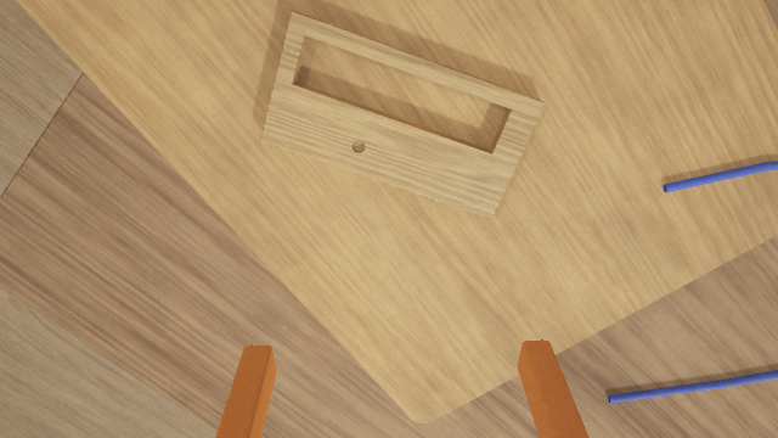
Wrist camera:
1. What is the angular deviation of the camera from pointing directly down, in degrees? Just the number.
22
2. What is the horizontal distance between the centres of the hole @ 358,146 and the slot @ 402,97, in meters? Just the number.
0.039
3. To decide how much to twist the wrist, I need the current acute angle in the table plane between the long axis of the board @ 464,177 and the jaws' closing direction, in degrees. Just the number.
19
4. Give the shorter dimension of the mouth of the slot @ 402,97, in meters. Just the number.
0.028
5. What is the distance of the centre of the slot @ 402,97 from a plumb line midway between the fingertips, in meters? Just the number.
0.042
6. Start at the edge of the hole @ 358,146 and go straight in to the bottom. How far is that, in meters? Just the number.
0.004
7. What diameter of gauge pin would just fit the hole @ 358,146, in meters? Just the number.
0.008
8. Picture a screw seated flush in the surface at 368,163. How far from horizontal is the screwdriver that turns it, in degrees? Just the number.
90
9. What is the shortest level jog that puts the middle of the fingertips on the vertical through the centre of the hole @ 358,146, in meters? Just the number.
0.030
